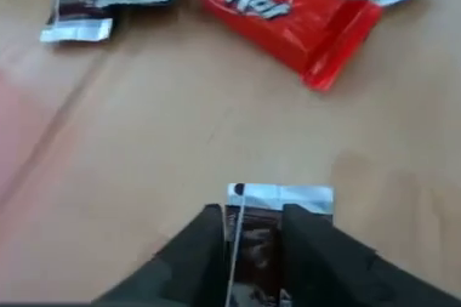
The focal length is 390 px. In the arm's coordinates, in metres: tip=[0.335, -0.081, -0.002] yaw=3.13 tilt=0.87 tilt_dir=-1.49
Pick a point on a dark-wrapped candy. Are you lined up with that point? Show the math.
Dark-wrapped candy: at (260, 257)
Going straight down, the gripper lands at: (254, 221)
Offset right in the image ≈ 0.001 m
Offset up in the image ≈ -0.013 m
Image right, in the arm's axes = (cos(yaw), sin(yaw)) = (cos(3.13), sin(3.13)) = (-1.000, 0.012)
Image up, in the arm's axes = (-sin(yaw), cos(yaw)) = (-0.012, -1.000)
Move = offset right * image right + offset up * image up = 0.001 * (-1.000, 0.012) + (-0.013) * (-0.012, -1.000) = (-0.001, 0.013) m
New position = tip + move = (0.335, -0.081) + (-0.001, 0.013) = (0.334, -0.068) m
Length of the move = sqrt((-0.001)^2 + 0.013^2) = 0.013 m
Lined up (within 0.02 m)? 0.013 < 0.02, so yes
